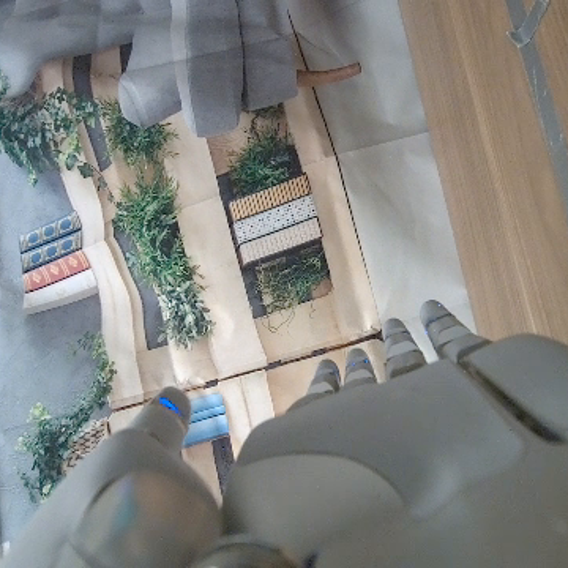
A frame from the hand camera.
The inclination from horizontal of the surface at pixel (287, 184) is 87 degrees.
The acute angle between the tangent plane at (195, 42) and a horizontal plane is 77 degrees.
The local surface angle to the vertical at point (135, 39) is 9 degrees.
